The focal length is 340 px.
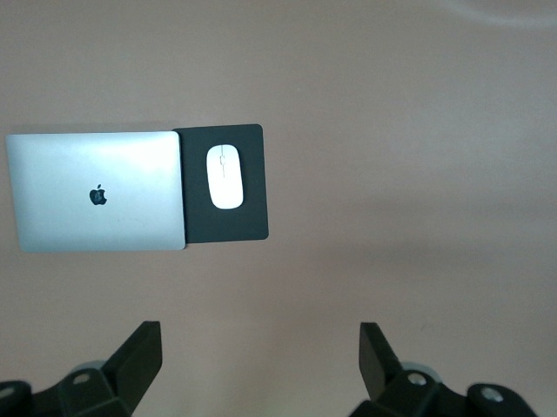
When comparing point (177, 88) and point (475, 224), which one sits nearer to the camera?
point (177, 88)

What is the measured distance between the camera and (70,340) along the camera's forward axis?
0.644 metres

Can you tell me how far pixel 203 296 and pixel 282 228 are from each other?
0.654 feet

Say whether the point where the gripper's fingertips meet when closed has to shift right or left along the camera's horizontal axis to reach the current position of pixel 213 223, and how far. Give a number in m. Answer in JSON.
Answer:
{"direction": "left", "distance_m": 0.114}

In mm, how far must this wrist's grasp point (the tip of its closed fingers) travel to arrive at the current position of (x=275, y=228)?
459

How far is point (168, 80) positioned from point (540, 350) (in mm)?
873

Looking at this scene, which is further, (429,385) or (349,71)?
(349,71)

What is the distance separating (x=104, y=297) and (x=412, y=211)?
0.600 metres

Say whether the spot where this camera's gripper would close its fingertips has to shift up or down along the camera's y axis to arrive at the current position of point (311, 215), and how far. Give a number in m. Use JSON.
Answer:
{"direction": "up", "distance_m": 0.056}

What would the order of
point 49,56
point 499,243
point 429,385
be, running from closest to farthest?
point 429,385 < point 49,56 < point 499,243

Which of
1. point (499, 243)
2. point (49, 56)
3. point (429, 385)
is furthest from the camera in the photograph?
point (499, 243)

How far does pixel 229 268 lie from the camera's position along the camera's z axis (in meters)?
0.631

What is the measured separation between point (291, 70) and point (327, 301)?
1.398ft

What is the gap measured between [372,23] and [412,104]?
0.511 feet

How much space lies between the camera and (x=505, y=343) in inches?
25.92

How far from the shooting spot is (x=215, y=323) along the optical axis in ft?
2.115

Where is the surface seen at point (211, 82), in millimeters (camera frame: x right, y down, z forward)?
(-121, -226, 588)

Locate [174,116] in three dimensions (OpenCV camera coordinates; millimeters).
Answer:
(-189, -169, 594)

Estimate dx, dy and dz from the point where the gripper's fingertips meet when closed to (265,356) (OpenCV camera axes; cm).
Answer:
(-2.0, 22.0, 49.1)

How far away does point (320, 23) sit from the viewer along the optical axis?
0.578m

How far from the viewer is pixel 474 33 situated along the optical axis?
0.584m

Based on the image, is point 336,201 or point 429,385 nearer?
point 429,385

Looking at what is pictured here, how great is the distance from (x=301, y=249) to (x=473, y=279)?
0.336 meters

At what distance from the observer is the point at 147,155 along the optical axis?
593 millimetres

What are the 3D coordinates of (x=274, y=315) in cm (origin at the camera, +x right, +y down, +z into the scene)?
(-1.3, 19.8, 64.4)

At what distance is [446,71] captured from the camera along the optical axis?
0.591m

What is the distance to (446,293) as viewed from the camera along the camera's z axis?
0.643m
